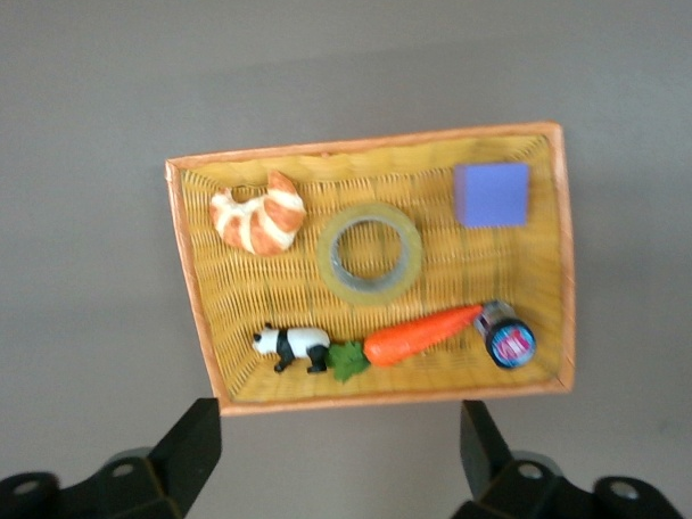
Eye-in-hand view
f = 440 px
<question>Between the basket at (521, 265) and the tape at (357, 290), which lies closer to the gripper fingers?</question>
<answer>The tape</answer>
